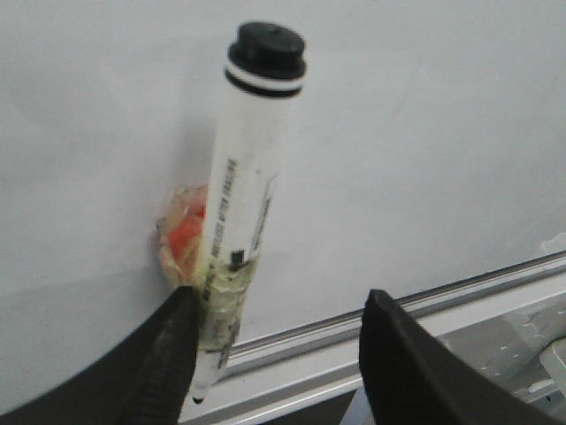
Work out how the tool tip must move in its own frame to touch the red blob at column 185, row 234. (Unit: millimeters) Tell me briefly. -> 27 millimetres left, 18 millimetres up and 14 millimetres forward from the fingertips.
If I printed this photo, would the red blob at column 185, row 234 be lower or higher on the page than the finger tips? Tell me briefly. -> The red blob at column 185, row 234 is higher in the photo.
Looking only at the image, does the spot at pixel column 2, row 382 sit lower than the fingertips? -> Yes.
